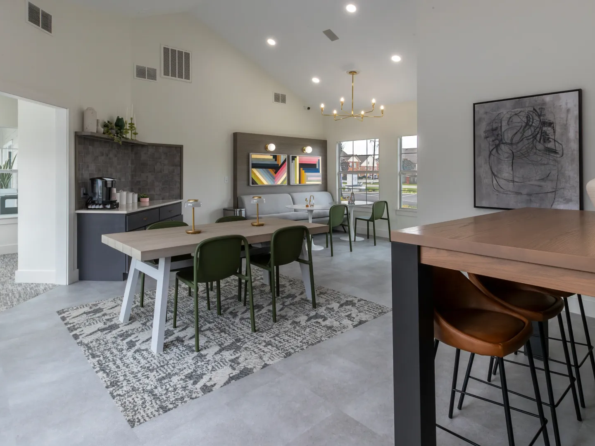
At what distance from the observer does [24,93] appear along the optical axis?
3.57m

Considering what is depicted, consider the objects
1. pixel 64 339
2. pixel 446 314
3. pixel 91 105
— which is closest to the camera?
pixel 446 314

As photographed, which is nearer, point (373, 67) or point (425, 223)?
point (425, 223)

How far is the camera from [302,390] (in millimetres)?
2208

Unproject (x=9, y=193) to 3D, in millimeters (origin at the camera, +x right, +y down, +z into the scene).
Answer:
(-4522, -471, 6014)

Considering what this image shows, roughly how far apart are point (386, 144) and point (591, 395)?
233 inches

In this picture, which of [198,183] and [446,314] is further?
[198,183]

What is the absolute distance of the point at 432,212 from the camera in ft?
14.0

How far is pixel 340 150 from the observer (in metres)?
8.58

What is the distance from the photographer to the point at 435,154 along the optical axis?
4.16m

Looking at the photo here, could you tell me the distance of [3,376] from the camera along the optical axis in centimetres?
230

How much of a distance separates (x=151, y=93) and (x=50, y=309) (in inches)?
148

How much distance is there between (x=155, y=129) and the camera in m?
6.10

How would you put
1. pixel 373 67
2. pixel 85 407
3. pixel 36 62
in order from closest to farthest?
1. pixel 85 407
2. pixel 36 62
3. pixel 373 67

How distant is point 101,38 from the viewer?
4.76 metres

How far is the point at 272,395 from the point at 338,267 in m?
3.14

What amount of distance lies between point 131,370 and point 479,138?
11.7 ft

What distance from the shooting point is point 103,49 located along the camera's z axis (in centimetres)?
481

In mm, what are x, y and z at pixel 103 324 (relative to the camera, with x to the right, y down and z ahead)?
(-1571, 820, 3135)

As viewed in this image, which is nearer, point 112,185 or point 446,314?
point 446,314

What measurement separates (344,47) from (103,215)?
4255 mm

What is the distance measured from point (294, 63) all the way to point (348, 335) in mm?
5442

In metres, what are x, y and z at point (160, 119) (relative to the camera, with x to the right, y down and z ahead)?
(-2.16, -1.64, 6.17)
